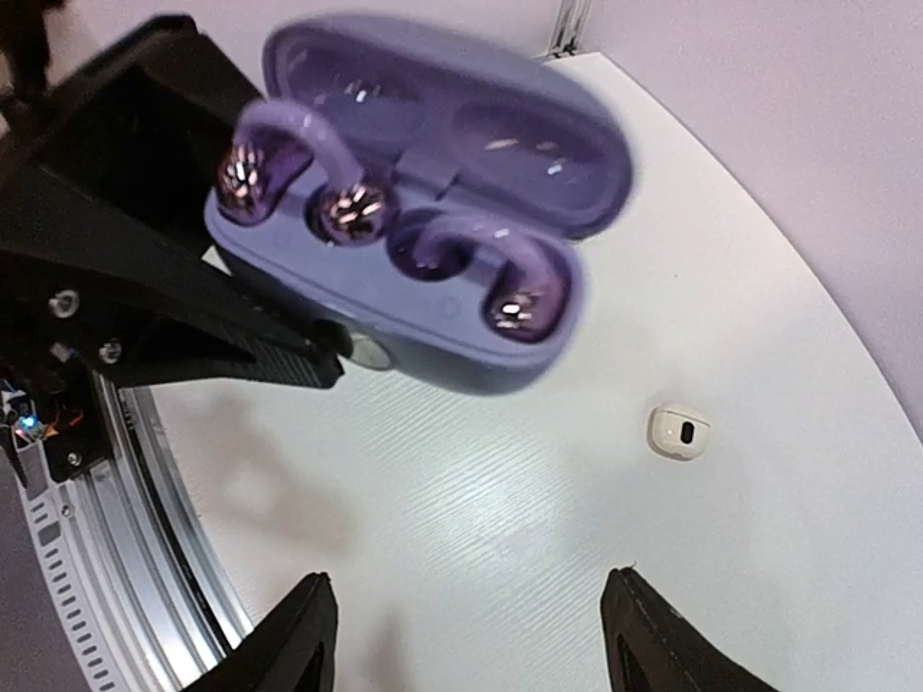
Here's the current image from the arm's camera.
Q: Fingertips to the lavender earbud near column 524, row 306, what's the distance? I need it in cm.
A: 6.3
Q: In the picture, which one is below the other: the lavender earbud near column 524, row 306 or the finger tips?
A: the finger tips
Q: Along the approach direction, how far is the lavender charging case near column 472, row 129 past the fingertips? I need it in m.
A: 0.012
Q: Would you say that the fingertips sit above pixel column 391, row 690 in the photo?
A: yes
